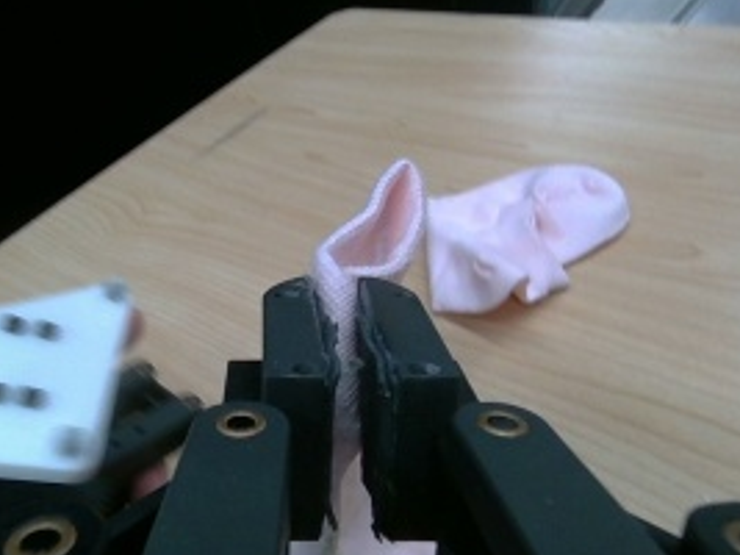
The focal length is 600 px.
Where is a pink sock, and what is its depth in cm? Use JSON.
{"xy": [519, 226], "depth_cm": 31.3}
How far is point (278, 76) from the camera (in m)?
0.565
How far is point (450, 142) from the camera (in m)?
0.411
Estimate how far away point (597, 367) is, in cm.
26.0
